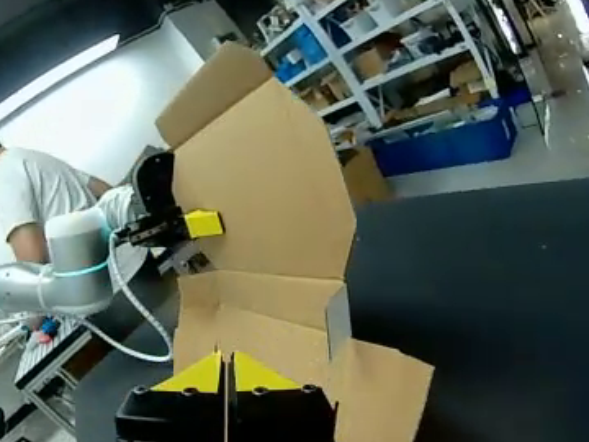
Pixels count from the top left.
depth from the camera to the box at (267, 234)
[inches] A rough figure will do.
11
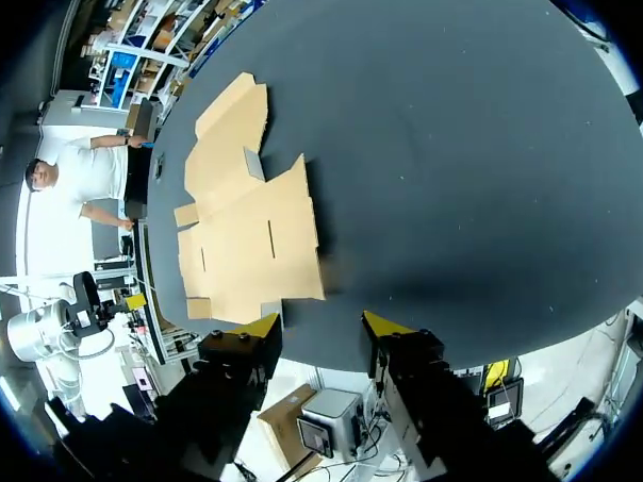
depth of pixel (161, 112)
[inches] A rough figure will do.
87
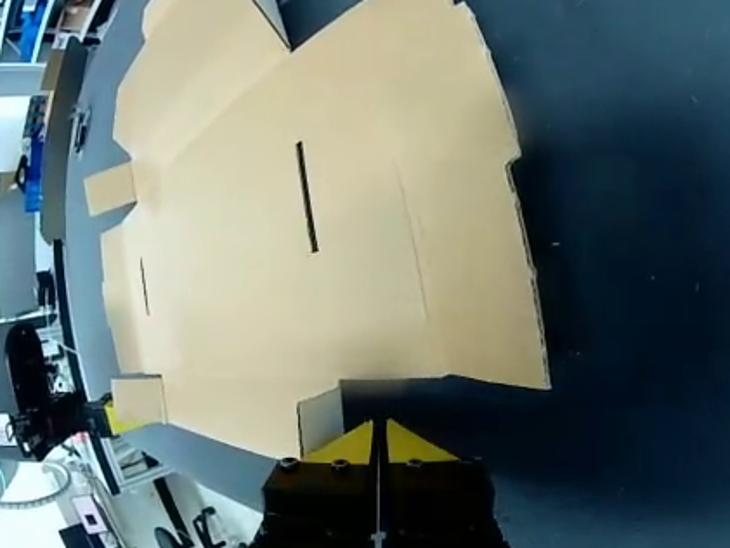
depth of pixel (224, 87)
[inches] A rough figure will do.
7
